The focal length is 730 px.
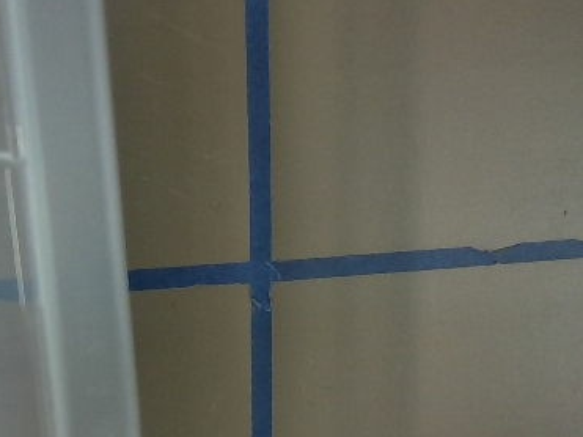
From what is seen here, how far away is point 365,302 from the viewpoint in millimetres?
349

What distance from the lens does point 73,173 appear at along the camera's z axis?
0.30 m

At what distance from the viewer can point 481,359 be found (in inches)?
14.64

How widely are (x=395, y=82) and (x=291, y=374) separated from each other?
0.14m

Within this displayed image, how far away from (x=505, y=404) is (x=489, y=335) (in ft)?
0.13

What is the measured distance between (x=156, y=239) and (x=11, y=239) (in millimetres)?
61

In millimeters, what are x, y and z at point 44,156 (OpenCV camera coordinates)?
(-103, -26, 297)

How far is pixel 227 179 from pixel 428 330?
125 millimetres

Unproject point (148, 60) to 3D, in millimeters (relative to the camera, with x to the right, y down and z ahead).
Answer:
(-59, -65, 299)

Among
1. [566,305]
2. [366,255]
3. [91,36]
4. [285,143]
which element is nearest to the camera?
[91,36]

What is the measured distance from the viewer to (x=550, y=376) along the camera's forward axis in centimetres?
38.4

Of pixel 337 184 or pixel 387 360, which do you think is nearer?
pixel 337 184

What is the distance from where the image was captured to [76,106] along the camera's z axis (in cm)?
29.6

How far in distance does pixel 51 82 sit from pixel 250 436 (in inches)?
7.41

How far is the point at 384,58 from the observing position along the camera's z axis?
0.32 meters

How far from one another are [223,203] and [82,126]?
0.07m

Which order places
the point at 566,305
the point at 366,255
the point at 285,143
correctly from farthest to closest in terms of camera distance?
1. the point at 566,305
2. the point at 366,255
3. the point at 285,143

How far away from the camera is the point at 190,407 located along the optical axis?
1.115ft

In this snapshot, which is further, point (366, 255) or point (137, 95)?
point (366, 255)

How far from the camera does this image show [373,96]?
32.7 centimetres

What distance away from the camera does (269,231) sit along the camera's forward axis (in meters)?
0.33

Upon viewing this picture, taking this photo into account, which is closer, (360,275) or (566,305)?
(360,275)

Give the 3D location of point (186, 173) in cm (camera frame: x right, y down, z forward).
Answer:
(-4.6, -1.9, 31.4)
